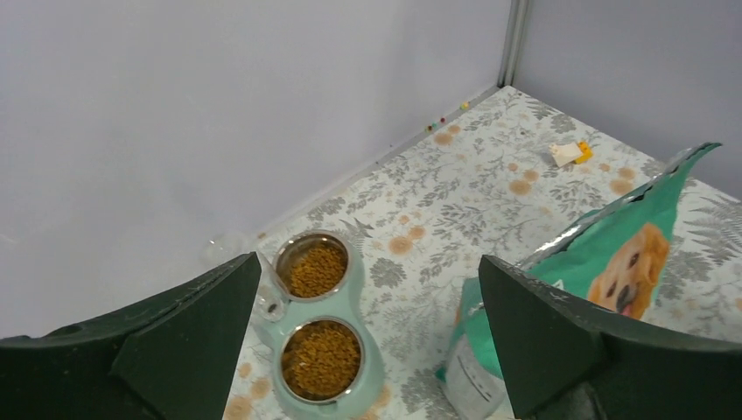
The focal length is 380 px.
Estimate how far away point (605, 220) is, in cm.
24.3
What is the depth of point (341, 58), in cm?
61.5
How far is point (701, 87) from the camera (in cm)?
64.3
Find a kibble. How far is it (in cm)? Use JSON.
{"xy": [320, 359], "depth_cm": 52.8}
